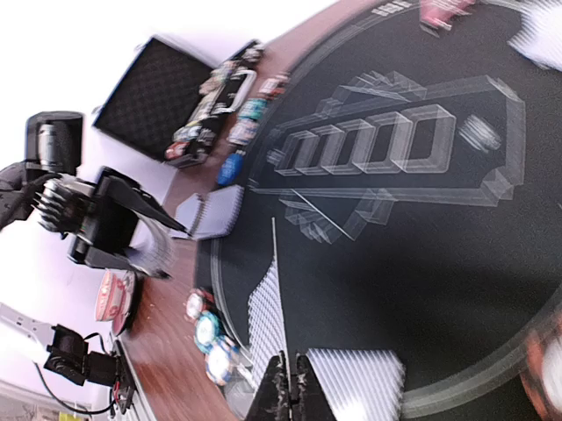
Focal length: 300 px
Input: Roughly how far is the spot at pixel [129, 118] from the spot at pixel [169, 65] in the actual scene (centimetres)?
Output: I get 17.6 cm.
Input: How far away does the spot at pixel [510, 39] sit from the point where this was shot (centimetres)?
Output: The spot at pixel [510, 39] sits about 14.8 cm away.
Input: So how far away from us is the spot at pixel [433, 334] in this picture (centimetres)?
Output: About 12.8 cm from the camera.
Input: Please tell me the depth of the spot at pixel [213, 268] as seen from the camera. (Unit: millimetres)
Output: Roughly 327 mm from the viewpoint.
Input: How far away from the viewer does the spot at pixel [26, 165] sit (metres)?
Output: I'd estimate 0.236 m.
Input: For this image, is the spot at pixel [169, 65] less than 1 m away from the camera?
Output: yep
